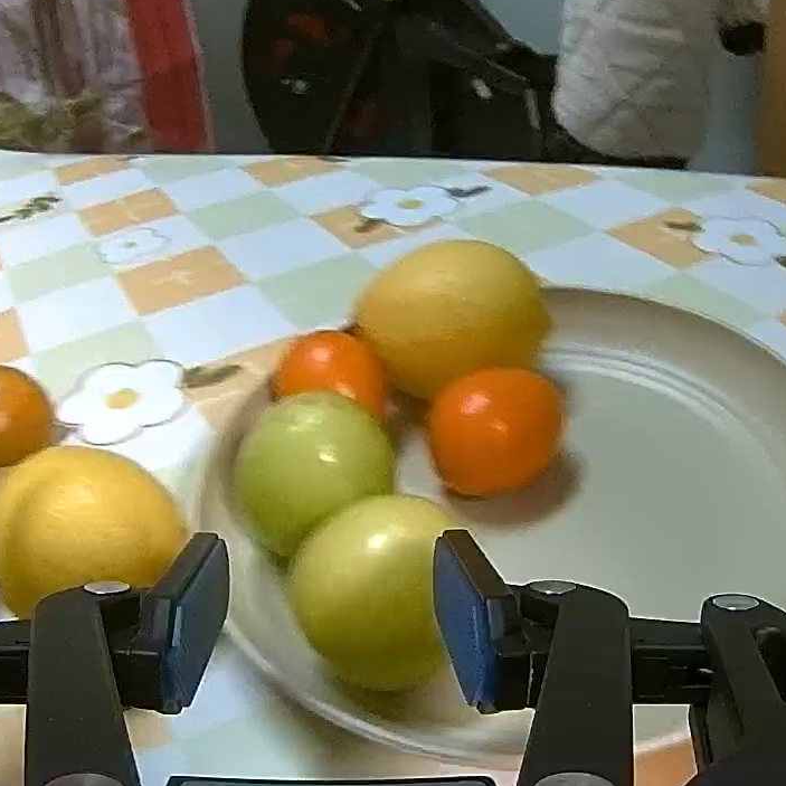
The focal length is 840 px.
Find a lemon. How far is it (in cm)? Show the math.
Pixel: (453, 306)
Edge pixels: (365, 341), (538, 287)
Span in the image = √((538 - 365)² + (341 - 287)²) = 181 px
Actual span ≈ 5.9 cm
Depth = focal length × actual span / span in the image = 840 × 5.9 / 181 = 27.4 cm
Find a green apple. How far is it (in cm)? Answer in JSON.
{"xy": [359, 579], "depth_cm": 17.8}
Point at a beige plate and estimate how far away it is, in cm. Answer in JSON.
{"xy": [707, 473], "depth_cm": 24.0}
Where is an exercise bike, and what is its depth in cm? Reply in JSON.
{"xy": [366, 49], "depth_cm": 123.1}
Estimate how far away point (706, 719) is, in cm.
7.6
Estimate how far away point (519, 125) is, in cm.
109.7
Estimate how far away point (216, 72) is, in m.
1.57
